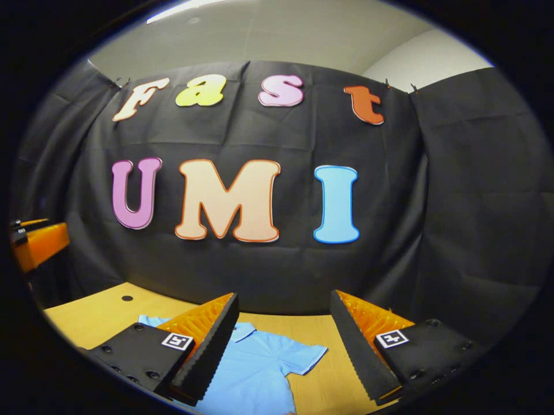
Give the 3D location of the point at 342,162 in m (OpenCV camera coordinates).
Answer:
(0.244, -0.195, 0.646)

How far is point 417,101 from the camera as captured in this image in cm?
73.7

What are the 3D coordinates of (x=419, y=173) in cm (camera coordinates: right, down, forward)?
(67.2, -19.3, 67.2)

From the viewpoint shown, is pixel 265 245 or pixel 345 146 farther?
pixel 345 146

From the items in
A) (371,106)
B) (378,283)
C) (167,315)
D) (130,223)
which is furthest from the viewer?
(371,106)

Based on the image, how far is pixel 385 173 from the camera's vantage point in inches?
25.55

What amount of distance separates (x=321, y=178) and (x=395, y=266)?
0.51 metres

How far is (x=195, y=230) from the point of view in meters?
0.56

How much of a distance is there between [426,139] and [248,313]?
4.156ft

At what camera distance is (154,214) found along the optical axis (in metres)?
0.56

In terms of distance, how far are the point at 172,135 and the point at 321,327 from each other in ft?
3.11

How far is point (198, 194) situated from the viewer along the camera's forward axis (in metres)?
0.57

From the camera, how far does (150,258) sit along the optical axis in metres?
0.56

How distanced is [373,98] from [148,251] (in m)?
1.35

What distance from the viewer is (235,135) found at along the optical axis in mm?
630

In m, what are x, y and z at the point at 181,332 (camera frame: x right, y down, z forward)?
(-0.055, 0.078, 0.069)

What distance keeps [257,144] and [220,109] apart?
25.1 centimetres

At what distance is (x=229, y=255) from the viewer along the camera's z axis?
574 millimetres

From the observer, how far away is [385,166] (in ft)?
2.15

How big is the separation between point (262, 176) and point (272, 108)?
35.7cm

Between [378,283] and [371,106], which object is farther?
[371,106]

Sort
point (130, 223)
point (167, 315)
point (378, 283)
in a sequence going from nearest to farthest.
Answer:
point (167, 315) < point (130, 223) < point (378, 283)

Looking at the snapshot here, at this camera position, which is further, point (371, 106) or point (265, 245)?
point (371, 106)
